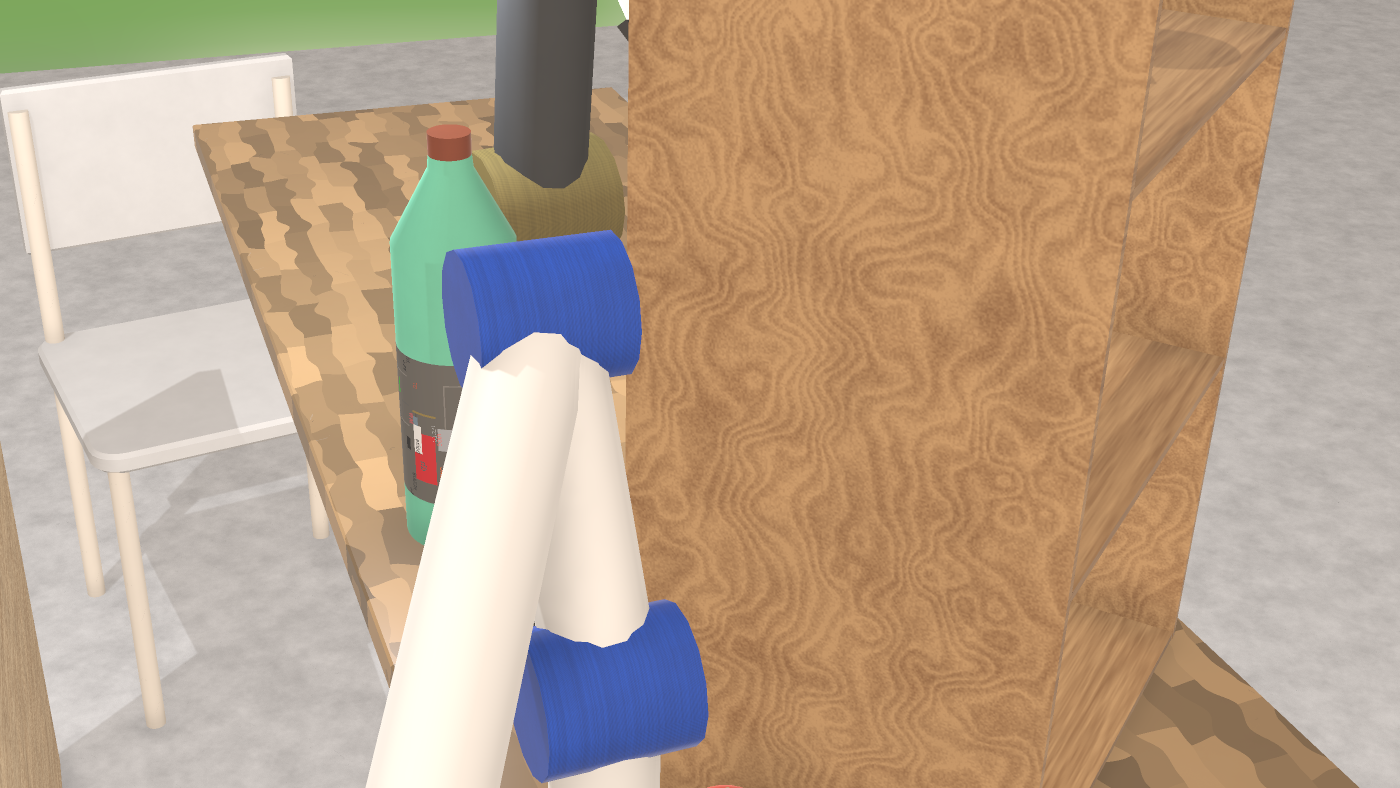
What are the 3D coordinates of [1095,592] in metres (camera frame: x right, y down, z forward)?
(0.279, 0.140, 1.212)

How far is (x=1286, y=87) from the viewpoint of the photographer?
5.437 m

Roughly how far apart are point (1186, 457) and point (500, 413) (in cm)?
55.6

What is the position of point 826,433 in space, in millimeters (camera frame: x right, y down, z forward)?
(65, 20, 878)

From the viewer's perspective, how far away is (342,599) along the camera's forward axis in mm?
2809

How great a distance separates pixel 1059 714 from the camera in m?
1.110

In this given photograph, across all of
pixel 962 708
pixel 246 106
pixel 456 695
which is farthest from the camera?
pixel 246 106

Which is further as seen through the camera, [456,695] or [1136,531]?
[1136,531]

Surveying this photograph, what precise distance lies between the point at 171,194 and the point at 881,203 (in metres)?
1.998

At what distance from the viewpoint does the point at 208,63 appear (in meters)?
2.545

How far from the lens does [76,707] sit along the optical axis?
2.544m

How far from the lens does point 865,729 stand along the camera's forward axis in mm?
945

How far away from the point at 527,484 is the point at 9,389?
2969 millimetres

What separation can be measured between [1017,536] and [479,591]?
0.913 feet

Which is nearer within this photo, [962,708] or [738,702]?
[962,708]

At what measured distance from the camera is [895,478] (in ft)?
2.850

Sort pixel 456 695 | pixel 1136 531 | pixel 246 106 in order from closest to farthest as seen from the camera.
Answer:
pixel 456 695 → pixel 1136 531 → pixel 246 106

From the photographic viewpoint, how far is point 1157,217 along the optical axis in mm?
1080

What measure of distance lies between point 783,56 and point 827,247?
0.095 metres

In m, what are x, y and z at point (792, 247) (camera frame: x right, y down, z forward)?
(0.045, -0.072, 0.844)

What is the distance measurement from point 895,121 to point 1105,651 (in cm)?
52.2

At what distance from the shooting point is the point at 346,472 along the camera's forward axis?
4.490 feet
